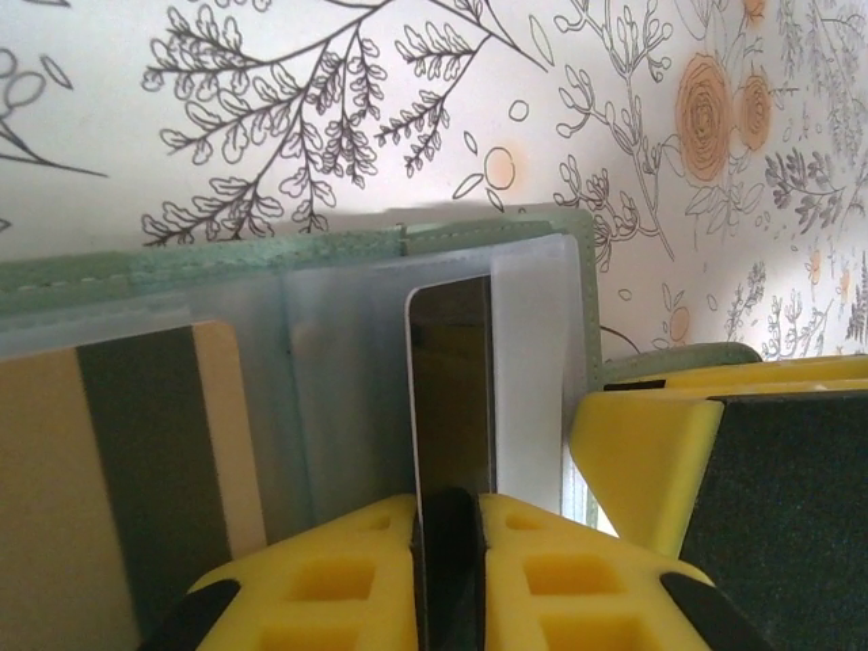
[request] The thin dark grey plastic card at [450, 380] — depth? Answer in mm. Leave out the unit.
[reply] 91
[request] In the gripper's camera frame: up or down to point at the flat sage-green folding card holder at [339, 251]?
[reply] up
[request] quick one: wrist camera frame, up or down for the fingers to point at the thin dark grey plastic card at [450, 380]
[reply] up
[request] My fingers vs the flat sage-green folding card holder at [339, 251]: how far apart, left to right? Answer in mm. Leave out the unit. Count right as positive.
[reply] -18
